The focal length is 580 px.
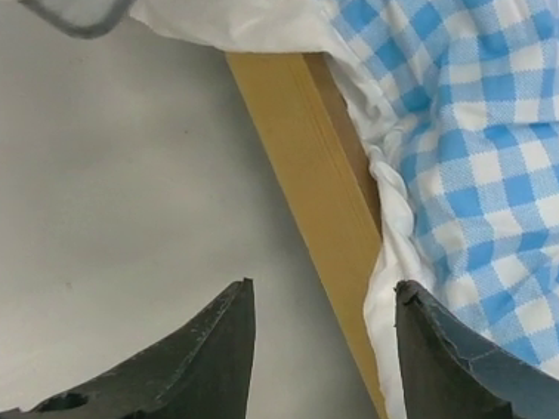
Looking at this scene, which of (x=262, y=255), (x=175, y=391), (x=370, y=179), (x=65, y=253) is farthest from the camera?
(x=262, y=255)

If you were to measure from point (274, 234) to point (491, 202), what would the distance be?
140mm

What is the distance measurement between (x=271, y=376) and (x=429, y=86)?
0.16 metres

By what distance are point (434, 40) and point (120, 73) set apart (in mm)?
159

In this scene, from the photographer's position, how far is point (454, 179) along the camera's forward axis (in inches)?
6.99

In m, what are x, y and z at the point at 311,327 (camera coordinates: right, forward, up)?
(0.017, 0.295, -0.061)

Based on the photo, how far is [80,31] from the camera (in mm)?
101

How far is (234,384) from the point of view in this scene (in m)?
0.11

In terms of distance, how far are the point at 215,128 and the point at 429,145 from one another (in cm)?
14.2

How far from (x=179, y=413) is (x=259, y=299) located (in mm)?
215

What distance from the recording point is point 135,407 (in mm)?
71

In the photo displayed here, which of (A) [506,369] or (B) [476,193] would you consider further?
(B) [476,193]

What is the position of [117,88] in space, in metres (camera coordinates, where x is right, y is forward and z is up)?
(-0.077, 0.285, 0.058)

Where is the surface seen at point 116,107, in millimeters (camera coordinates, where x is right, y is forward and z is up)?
(-77, 282, 48)

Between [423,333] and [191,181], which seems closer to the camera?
[423,333]

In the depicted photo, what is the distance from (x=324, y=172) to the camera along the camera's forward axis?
21.2cm

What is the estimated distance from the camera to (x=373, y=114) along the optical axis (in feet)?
0.70

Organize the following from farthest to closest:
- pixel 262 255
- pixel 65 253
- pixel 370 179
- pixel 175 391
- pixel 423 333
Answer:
pixel 262 255, pixel 65 253, pixel 370 179, pixel 423 333, pixel 175 391

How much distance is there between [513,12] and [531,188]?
0.192 feet

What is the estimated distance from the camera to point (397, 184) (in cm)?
19.5

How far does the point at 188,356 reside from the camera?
94 millimetres

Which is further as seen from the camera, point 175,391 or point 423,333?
point 423,333

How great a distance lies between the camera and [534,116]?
188 mm
